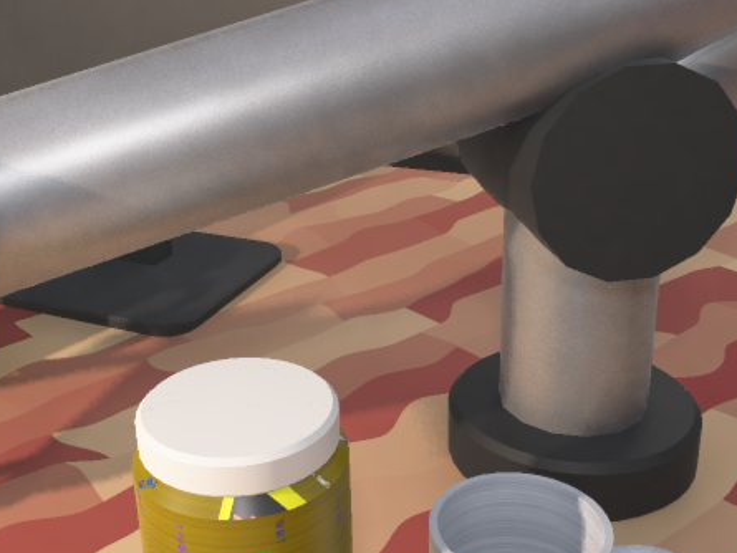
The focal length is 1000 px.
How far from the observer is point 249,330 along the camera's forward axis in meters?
0.709

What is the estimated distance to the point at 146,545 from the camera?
34.6 centimetres

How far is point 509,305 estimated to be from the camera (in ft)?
1.697

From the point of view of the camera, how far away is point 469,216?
91.1 cm

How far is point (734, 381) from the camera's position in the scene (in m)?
0.634

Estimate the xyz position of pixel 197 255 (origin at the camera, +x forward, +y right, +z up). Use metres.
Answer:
(0.812, -0.140, 0.017)

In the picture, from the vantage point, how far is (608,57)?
42.7cm

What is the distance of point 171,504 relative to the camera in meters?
0.326

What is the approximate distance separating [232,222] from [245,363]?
0.548 m

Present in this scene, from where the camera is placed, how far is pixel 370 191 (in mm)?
982

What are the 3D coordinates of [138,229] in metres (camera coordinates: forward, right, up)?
(0.391, -0.091, 0.019)

